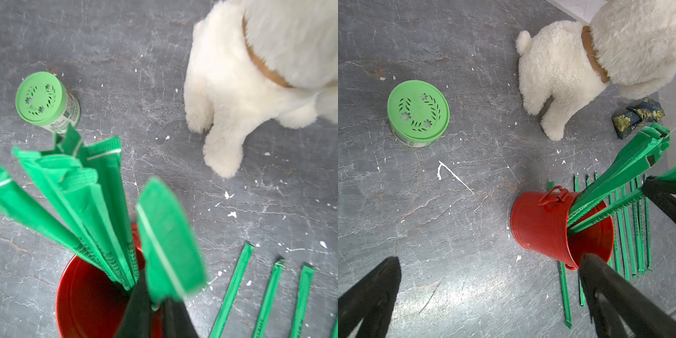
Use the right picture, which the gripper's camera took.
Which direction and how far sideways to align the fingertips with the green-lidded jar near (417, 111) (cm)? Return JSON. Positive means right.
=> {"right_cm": -8.3}
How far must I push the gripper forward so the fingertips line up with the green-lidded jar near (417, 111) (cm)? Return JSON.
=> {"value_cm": 15.4}
